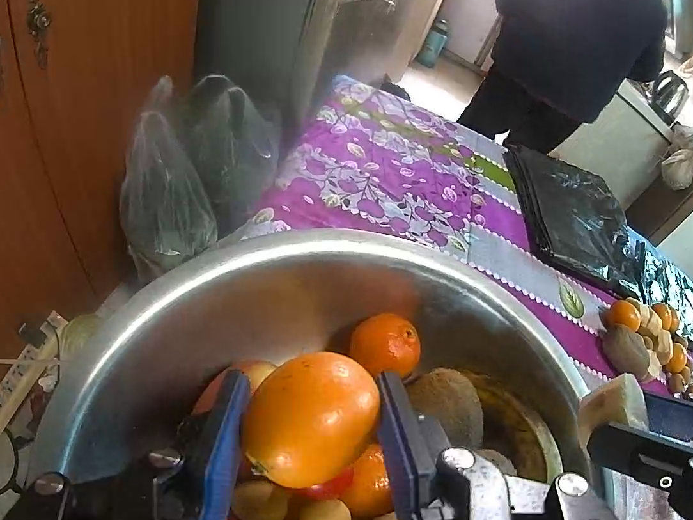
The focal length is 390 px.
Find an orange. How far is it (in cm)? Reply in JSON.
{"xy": [308, 417], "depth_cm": 9.5}
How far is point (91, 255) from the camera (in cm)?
76.5
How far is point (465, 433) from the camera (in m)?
0.173
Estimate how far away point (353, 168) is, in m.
0.362
